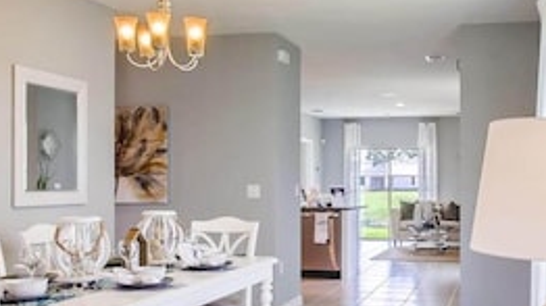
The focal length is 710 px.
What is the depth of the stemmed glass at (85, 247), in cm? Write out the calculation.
Edge pixels: (83, 216), (83, 279)
True span ≈ 27.7 cm
Span in pixels = 279 − 216 = 63 px
Depth = focal length × true span / span in pixels = 710 × 27.7 / 63 = 312.2 cm
